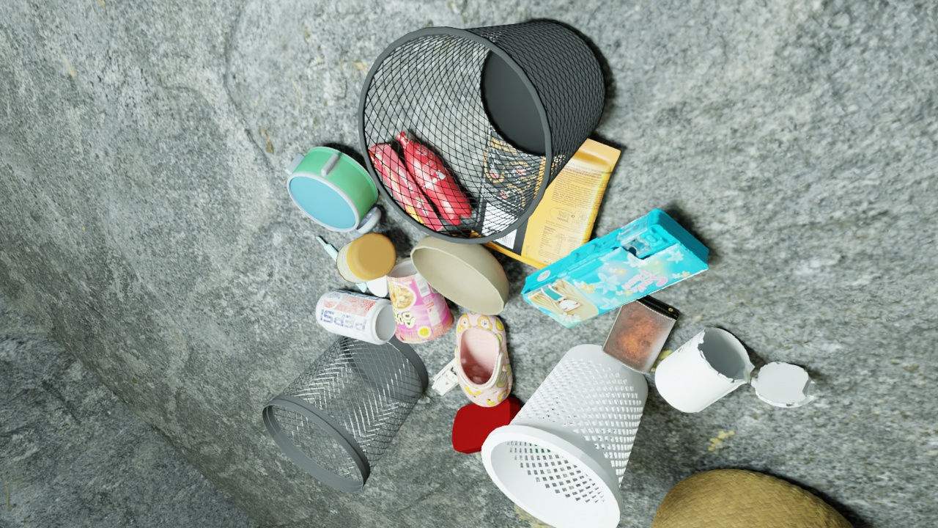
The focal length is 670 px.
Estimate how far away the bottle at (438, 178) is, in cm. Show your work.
Endpoints: (400, 132), (462, 218)
Actual span ≈ 14.0 cm
Span in pixels = √((462 − 400)² + (218 − 132)²) = 106 px
Depth = focal length × actual span ÷ span in pixels = 670 × 14.0 ÷ 106 = 88.5 cm
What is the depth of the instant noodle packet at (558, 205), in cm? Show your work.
Endpoints: (619, 150), (513, 258)
Actual span ≈ 18.6 cm
Span in pixels = √((619 − 513)² + (258 − 150)²) = 151 px
Depth = focal length × actual span ÷ span in pixels = 670 × 18.6 ÷ 151 = 82.5 cm
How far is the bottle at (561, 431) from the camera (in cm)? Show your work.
Endpoints: (515, 418), (593, 442)
Actual span ≈ 13.0 cm
Span in pixels = √((593 − 515)² + (442 − 418)²) = 82 px
Depth = focal length × actual span ÷ span in pixels = 670 × 13.0 ÷ 82 = 106.2 cm
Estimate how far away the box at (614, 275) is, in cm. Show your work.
Endpoints: (538, 310), (690, 234)
Actual span ≈ 20.6 cm
Span in pixels = √((690 − 538)² + (310 − 234)²) = 170 px
Depth = focal length × actual span ÷ span in pixels = 670 × 20.6 ÷ 170 = 81.2 cm
